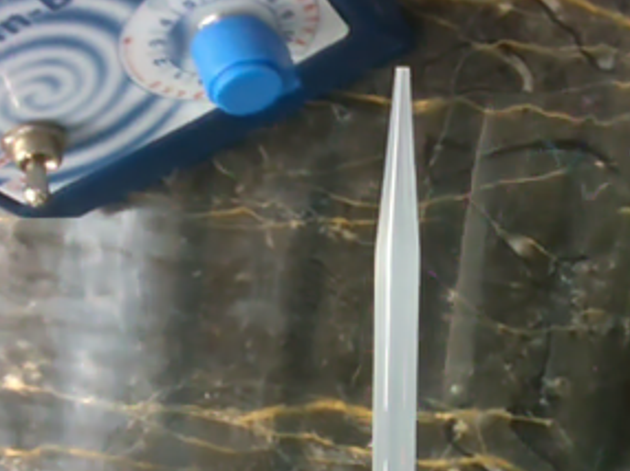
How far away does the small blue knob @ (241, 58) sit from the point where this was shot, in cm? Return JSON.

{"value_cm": 23.2}

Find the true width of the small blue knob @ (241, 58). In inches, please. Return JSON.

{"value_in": 0.9}

